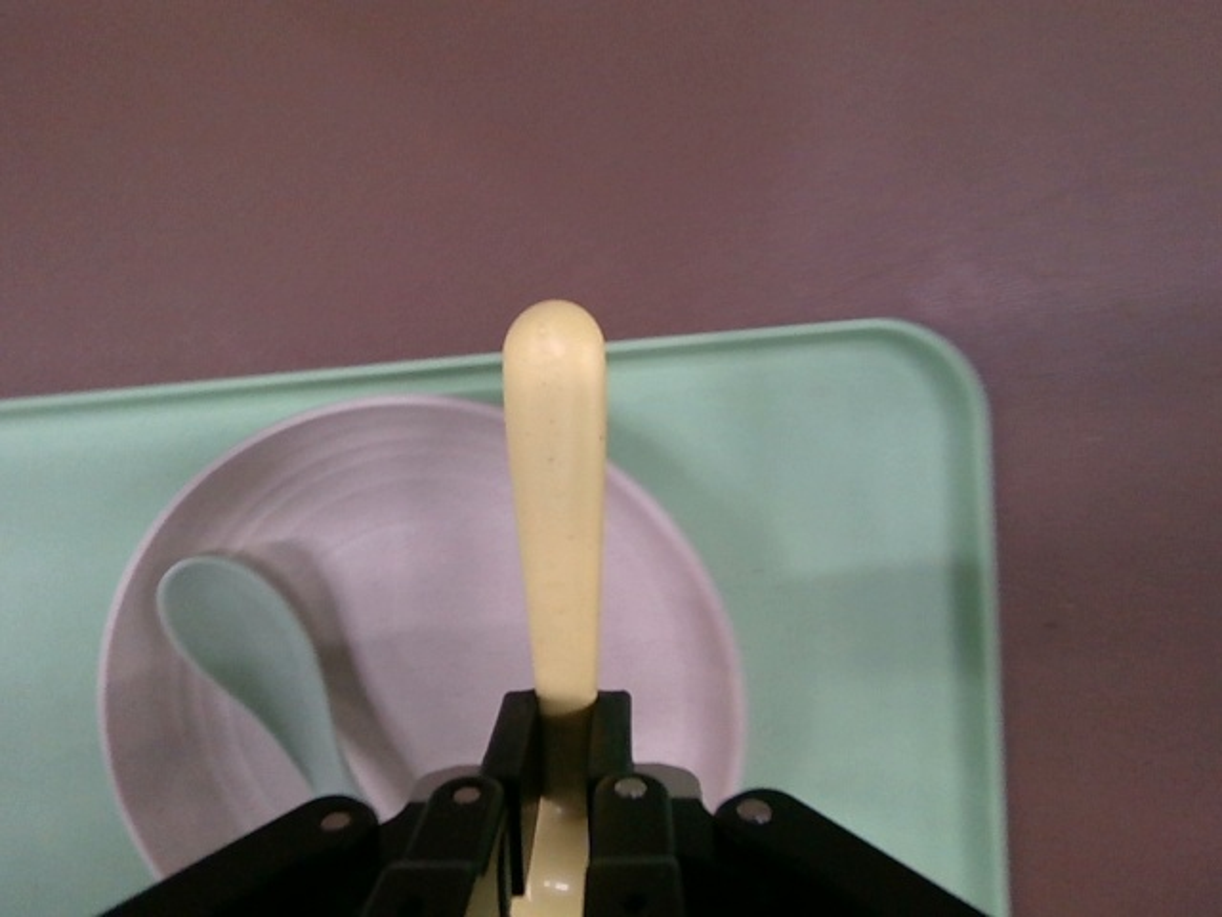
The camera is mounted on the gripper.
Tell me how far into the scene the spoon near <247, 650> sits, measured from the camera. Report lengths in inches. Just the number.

9.0

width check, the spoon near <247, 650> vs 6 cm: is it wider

no

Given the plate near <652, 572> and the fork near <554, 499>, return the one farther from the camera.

plate

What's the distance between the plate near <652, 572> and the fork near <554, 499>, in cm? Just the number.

11.8

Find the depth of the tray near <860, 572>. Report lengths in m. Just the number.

0.238

